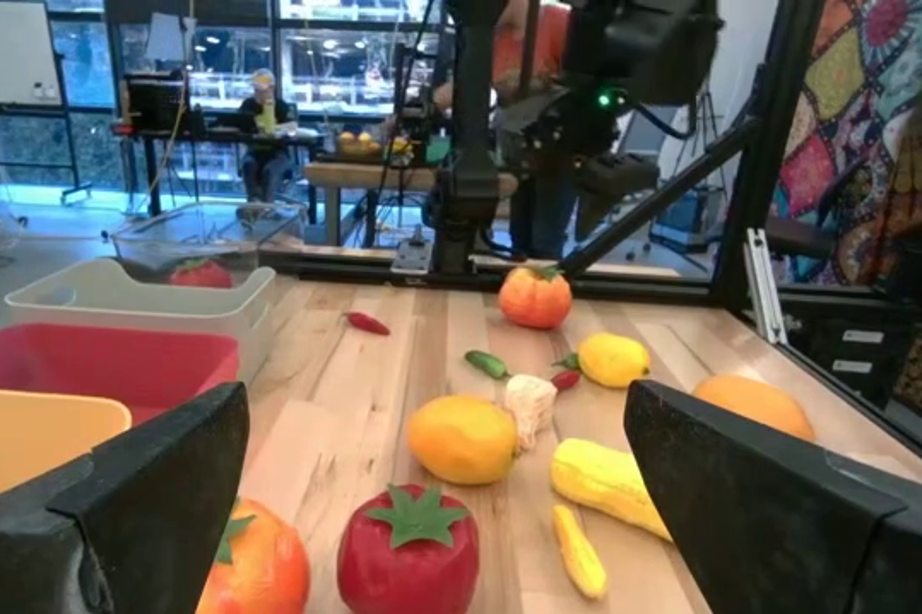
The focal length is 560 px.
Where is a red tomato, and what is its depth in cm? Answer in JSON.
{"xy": [413, 580], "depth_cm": 23.0}
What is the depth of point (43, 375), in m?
0.436
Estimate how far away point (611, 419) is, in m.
0.455
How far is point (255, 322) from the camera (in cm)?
47.8
